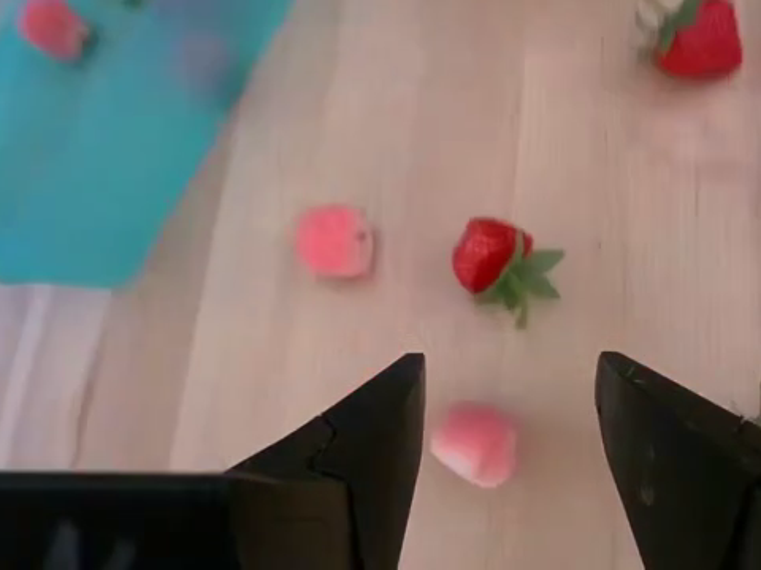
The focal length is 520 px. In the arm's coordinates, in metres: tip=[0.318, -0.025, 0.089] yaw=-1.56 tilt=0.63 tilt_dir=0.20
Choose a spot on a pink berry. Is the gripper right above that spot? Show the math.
Pink berry: pixel (474, 434)
Where the gripper would land: (514, 403)
Gap right in the image ≈ -0.013 m
Gap up in the image ≈ -0.012 m
Image right, in the arm's axes = (cos(yaw), sin(yaw)) = (cos(-1.56), sin(-1.56)) = (0.011, -1.000)
Image up, in the arm's axes = (-sin(yaw), cos(yaw)) = (1.000, 0.011)
Move = gap right · image right + gap up · image up = -0.013 · (0.011, -1.000) + (-0.012) · (1.000, 0.011) = (-0.012, 0.013) m
Goal = tip + move = (0.318, -0.025) + (-0.012, 0.013) = (0.306, -0.012) m
Distance to move = √((-0.012)² + 0.013²) = 0.018 m
Lined up (within 0.02 m)? 0.018 < 0.02, so yes
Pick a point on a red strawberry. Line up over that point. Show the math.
Red strawberry: pixel (500, 268)
Where the gripper would land: (514, 403)
Gap right in the image ≈ -0.003 m
Gap up in the image ≈ 0.047 m
Image right, in the arm's axes = (cos(yaw), sin(yaw)) = (cos(-1.56), sin(-1.56)) = (0.011, -1.000)
Image up, in the arm's axes = (-sin(yaw), cos(yaw)) = (1.000, 0.011)
Move = gap right · image right + gap up · image up = -0.003 · (0.011, -1.000) + 0.047 · (1.000, 0.011) = (0.047, 0.004) m
Goal = tip + move = (0.318, -0.025) + (0.047, 0.004) = (0.365, -0.021) m
Distance to move = √(0.047² + 0.004²) = 0.047 m
Already lined up (within 0.02 m)? 0.047 ≥ 0.02, so no
